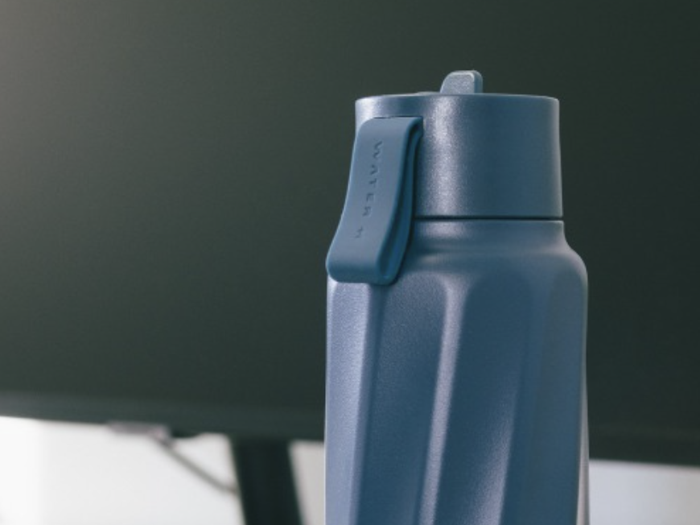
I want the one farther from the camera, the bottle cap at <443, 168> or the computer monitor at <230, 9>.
That's the computer monitor.
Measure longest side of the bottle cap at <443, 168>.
Probably 9 centimetres.
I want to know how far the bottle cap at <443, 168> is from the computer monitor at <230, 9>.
approx 50 centimetres
